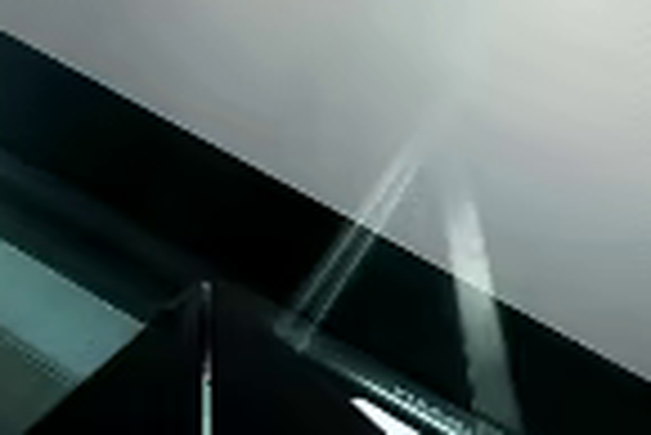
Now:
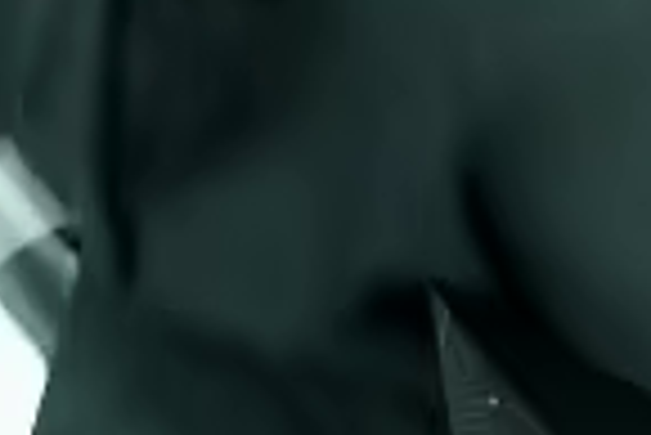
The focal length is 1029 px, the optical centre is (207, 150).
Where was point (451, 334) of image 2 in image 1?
on the gripper
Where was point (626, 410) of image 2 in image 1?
on the gripper
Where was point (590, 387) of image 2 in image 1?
on the gripper
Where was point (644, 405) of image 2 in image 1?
on the gripper
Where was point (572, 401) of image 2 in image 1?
on the gripper
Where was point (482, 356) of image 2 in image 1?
on the gripper
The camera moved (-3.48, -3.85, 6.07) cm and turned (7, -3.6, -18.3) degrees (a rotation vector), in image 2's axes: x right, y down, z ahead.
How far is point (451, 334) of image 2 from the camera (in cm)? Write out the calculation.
In image 1: it moves with the camera, so can't triangulate
Depth ≈ 17.9 cm
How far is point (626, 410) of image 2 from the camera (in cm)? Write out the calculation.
In image 1: it moves with the camera, so can't triangulate
Depth ≈ 13.8 cm
